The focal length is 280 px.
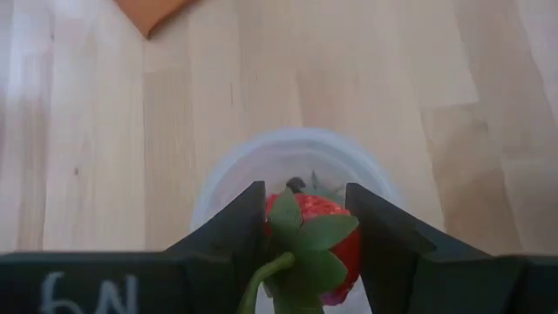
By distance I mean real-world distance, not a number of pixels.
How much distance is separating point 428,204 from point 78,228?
28.3 centimetres

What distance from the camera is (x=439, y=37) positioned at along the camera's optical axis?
0.772 feet

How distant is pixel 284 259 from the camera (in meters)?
0.08

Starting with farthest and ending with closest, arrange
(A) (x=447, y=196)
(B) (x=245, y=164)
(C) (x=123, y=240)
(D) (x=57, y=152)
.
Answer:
(D) (x=57, y=152) > (C) (x=123, y=240) > (A) (x=447, y=196) > (B) (x=245, y=164)

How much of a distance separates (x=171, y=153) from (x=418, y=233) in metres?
0.21

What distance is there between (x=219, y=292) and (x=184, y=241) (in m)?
0.02

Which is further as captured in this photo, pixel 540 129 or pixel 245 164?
pixel 540 129

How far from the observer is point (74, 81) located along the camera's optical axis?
0.875 ft

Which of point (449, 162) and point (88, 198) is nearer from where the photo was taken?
point (449, 162)

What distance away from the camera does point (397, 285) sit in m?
0.07

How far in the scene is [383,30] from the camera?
9.54 inches

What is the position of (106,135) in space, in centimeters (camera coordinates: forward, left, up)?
(25.1, 15.4, 1.8)

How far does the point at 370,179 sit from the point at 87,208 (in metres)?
0.23

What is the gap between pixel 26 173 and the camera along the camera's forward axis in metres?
0.25

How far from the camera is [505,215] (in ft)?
0.67

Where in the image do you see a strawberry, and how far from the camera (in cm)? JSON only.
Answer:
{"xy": [309, 240], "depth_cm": 8.1}

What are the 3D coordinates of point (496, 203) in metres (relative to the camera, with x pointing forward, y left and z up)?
(0.205, -0.159, -0.035)

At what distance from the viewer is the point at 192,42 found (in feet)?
0.86
